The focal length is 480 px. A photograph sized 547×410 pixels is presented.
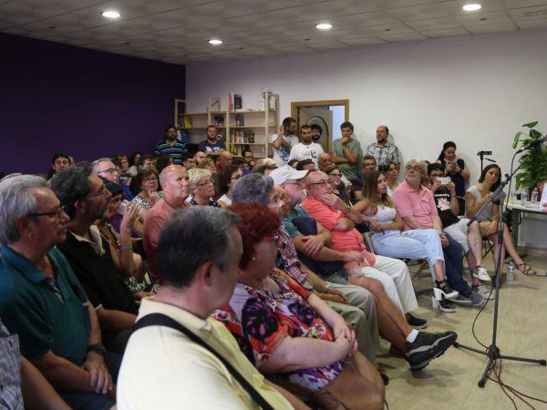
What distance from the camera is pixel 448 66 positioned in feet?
23.7

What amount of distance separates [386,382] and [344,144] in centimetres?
560

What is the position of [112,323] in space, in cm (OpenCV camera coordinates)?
(-69, 51, 209)

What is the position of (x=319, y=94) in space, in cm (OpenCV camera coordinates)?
(84, -200, 857)

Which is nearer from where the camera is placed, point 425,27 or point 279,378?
point 279,378

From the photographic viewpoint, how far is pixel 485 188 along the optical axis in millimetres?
5115

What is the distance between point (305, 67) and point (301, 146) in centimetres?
192

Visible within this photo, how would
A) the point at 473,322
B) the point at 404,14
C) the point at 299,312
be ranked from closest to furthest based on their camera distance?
the point at 299,312, the point at 473,322, the point at 404,14

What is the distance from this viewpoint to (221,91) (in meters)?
9.88

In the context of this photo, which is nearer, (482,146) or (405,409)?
(405,409)

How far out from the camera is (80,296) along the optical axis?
188cm

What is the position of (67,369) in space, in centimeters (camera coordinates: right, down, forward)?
(-67, 54, 160)

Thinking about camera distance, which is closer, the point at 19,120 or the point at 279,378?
the point at 279,378

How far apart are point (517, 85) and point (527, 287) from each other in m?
3.37

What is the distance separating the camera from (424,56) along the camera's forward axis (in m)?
7.41

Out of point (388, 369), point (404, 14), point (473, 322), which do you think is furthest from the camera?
point (404, 14)

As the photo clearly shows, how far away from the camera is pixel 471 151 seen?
710cm

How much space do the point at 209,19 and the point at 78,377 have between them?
18.5 ft

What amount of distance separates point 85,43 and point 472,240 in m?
6.97

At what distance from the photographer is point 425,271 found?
5114mm

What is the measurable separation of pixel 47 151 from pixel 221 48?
3398mm

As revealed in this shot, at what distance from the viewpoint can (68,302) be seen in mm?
1757

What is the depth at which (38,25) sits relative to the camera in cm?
703
